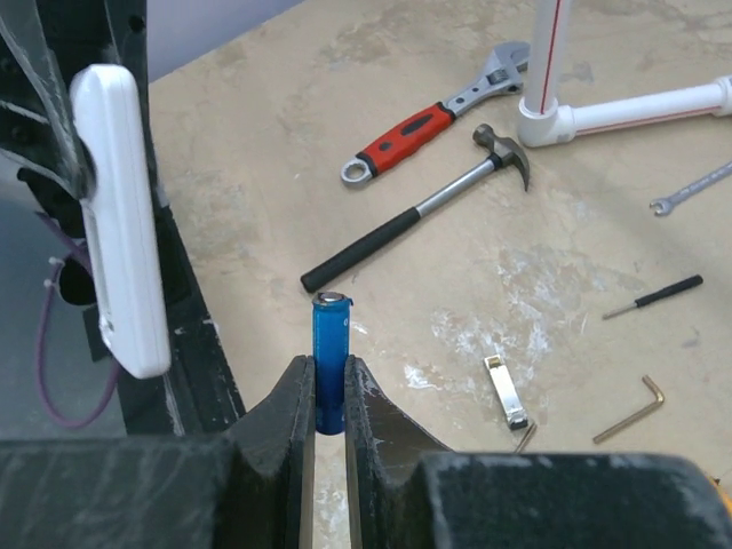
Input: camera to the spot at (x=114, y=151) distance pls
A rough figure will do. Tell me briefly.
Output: Roughly 187 mm from the viewpoint.
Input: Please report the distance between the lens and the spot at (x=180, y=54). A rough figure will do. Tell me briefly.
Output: Looks like 691 mm.
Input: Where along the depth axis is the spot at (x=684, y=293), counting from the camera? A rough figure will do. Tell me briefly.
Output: Looks like 401 mm.
